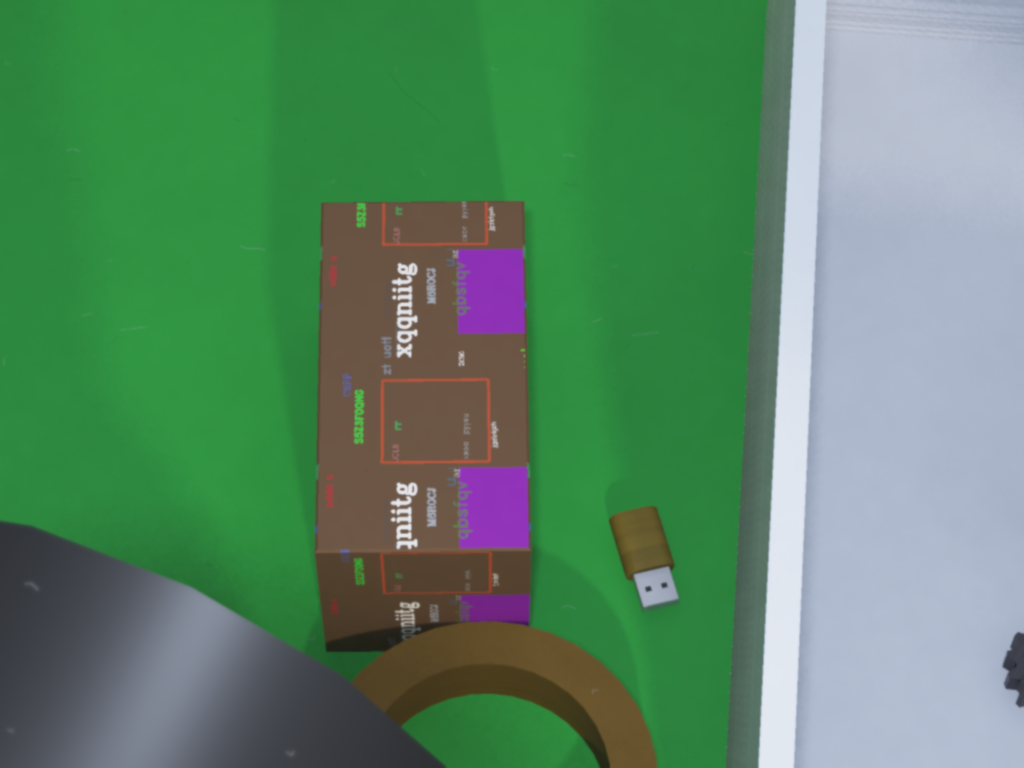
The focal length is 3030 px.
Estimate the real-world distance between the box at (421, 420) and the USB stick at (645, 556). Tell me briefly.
Around 9.8 cm, point to point.
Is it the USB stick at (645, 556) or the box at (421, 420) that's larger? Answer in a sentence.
The box comes out bigger.
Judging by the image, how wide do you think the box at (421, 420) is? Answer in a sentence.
I'd estimate 6.4 cm.
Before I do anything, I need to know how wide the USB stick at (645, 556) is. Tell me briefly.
Best guess: 1.6 cm.
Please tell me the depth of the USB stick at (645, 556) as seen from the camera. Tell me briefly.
Close to 97.1 cm.
